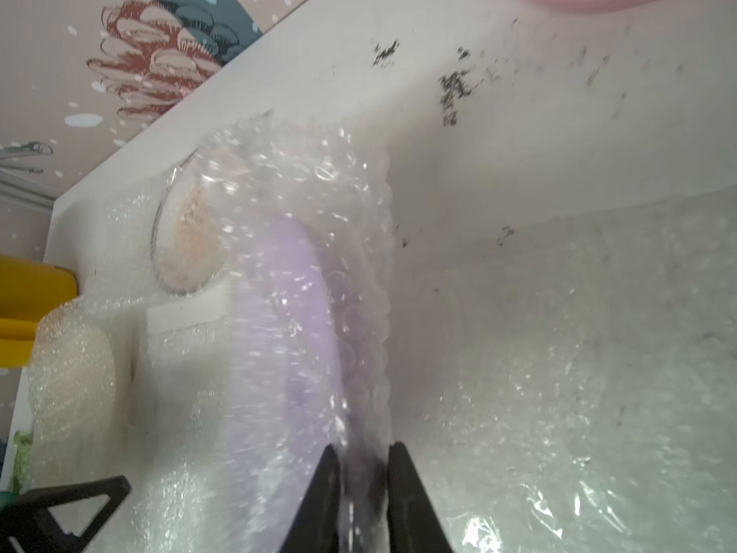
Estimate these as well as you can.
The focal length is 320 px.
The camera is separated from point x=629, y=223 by 19.2 centimeters.
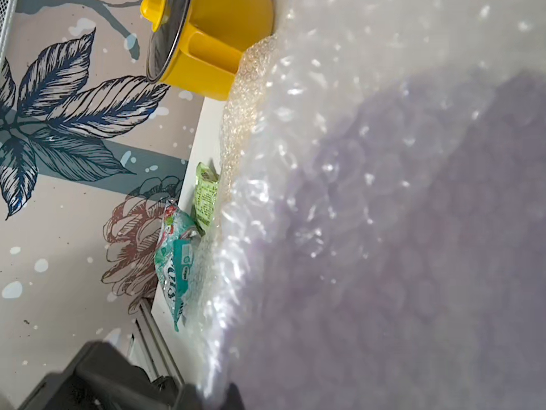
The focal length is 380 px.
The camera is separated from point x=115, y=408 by 19.5 centimeters.
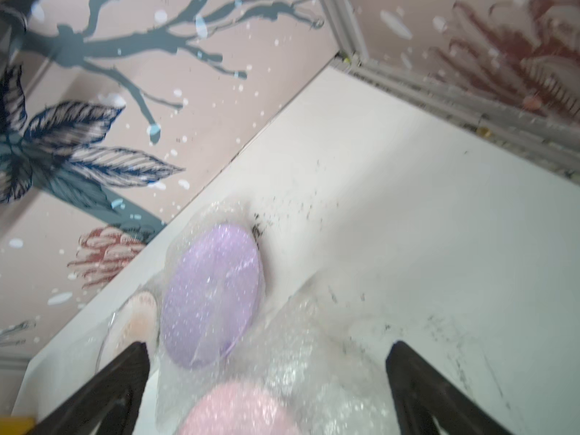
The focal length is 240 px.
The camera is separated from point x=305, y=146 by 42.7 centimeters.
